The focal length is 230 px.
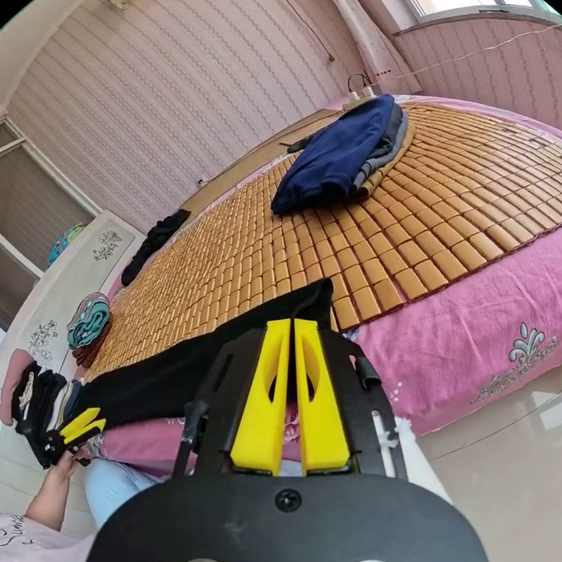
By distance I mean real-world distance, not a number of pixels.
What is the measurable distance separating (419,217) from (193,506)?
1.081ft

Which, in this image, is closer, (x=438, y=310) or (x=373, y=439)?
(x=373, y=439)

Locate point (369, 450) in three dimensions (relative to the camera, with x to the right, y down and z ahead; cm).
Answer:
(2.5, 4.7, 4.9)

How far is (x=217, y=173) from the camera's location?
1.826 m

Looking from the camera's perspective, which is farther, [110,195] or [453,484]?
[110,195]

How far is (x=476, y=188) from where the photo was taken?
0.235 m

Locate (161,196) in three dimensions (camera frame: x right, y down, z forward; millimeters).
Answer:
(-1085, -797, 1889)

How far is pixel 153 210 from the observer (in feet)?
6.425

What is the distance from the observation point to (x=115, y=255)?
5.492 ft

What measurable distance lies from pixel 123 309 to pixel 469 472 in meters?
1.431

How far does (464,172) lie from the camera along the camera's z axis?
0.266 m

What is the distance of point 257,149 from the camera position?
1.522m

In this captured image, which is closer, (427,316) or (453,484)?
(427,316)

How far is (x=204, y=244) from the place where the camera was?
71.8 centimetres

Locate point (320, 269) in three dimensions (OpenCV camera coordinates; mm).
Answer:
(53, -17, 309)

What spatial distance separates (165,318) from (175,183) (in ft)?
5.662

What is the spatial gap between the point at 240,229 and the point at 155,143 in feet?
5.492

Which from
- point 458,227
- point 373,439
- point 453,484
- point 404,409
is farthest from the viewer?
point 453,484

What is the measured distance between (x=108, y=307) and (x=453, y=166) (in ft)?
4.363

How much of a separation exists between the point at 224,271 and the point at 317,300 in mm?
285

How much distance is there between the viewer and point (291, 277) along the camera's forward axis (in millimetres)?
333

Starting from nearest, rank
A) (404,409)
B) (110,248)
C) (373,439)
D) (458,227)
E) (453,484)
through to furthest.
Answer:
(373,439) → (404,409) → (458,227) → (453,484) → (110,248)

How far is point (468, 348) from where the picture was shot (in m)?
0.150
